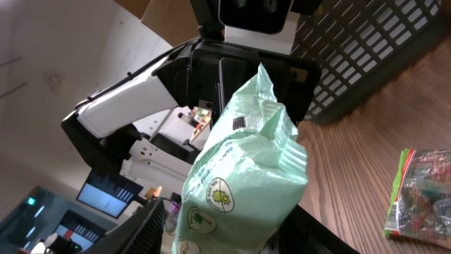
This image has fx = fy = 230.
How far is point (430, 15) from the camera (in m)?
0.43
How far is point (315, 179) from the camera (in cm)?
50.1
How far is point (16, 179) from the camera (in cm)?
331.6
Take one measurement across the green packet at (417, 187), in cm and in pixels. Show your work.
True size ≈ 12.2 cm
Opposite edges: (417, 238), (418, 150)
Size in pixels = √((418 - 417)² + (238 - 150)²) = 88 px
